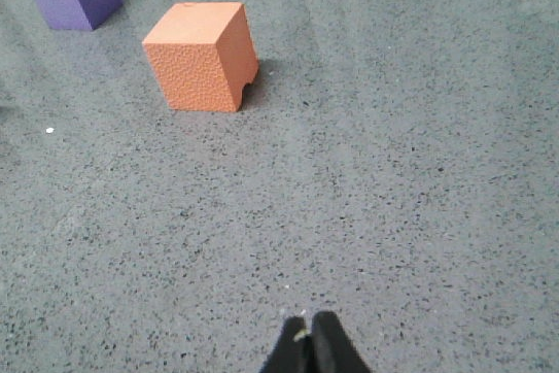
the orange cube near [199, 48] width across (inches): 3.3
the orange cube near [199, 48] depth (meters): 0.354
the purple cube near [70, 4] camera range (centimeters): 53.2
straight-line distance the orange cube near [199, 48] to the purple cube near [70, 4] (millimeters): 270
